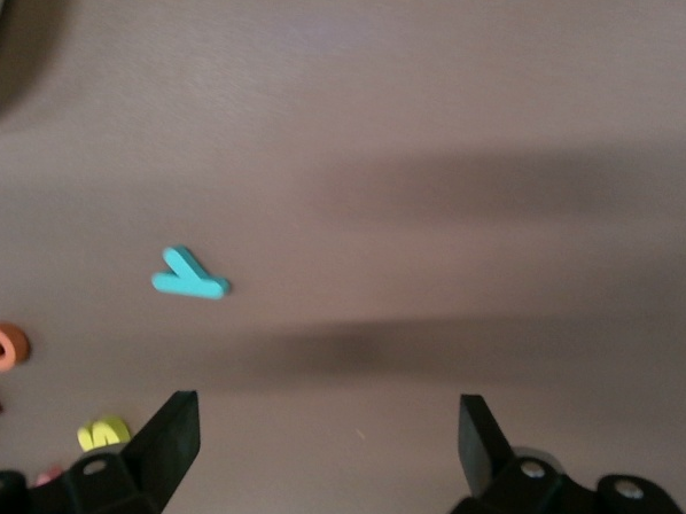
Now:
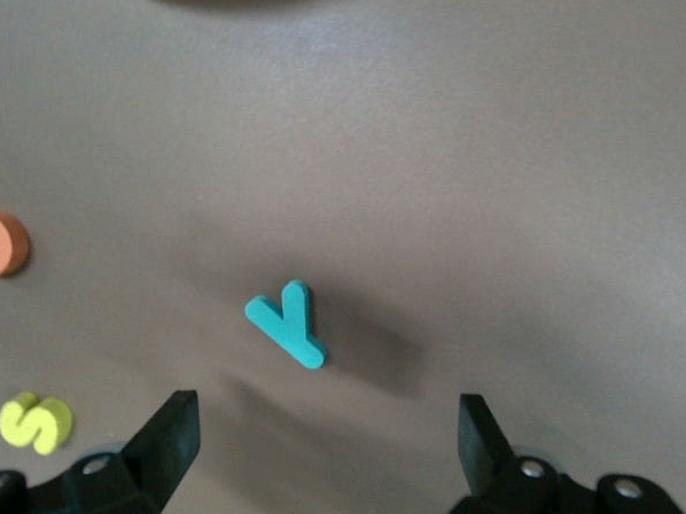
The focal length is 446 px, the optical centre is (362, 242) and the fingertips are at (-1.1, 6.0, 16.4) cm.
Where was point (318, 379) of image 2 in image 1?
[230, 303]
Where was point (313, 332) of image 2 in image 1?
[207, 272]
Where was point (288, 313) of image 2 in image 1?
[180, 272]
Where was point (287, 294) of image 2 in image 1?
[170, 260]
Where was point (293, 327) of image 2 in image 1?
[190, 279]
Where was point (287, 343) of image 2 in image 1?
[194, 291]
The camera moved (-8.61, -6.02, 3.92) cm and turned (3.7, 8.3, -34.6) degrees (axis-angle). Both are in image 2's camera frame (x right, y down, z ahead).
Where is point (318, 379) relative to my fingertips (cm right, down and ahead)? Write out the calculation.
Match in image 1: (230, 303)
Lens distortion: small
Corrected for the turn = (230, 303) rotated by (-3.7, -8.3, 34.6) degrees = (138, 224)
Parallax in x = 138 - 318 = -180 px
Pixels from centre = 138 - 362 = -224 px
Depth = (focal length · move right - pixels from centre · move ahead) / parallax = (446 · (-8.61) - (-224) · 3.92) / (-180) = (-3840.06 - (-878.08)) / (-180) = -2961.98 / (-180) = 16.5 cm
Right of the camera = (x - centre x) · depth / focal length = (318 - 362) · 16.5 / 446 = -1.6 cm
Down from the camera = (y - centre y) · depth / focal length = (379 - 242) · 16.5 / 446 = 5.1 cm
Offset = (right, down, depth) - fingertips = (-1.6, 5.1, 16.5) - (-1.1, 6.0, 16.4) = (-0.5, -0.9, 0.1) cm
Between the fingers? yes
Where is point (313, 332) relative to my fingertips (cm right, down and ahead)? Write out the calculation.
Match in image 1: (207, 272)
Lens distortion: small
Corrected for the turn = (207, 272) rotated by (-3.7, -8.3, 34.6) degrees = (137, 183)
Parallax in x = 137 - 313 = -176 px
Pixels from centre = 137 - 362 = -225 px
Depth = (focal length · move right - pixels from centre · move ahead) / parallax = (446 · (-8.61) - (-225) · 3.92) / (-176) = (-3840.06 - (-882)) / (-176) = -2958.06 / (-176) = 16.8 cm
Right of the camera = (x - centre x) · depth / focal length = (313 - 362) · 16.8 / 446 = -1.8 cm
Down from the camera = (y - centre y) · depth / focal length = (332 - 242) · 16.8 / 446 = 3.4 cm
Offset = (right, down, depth) - fingertips = (-1.8, 3.4, 16.8) - (-1.1, 6.0, 16.4) = (-0.7, -2.6, 0.4) cm
Between the fingers? no
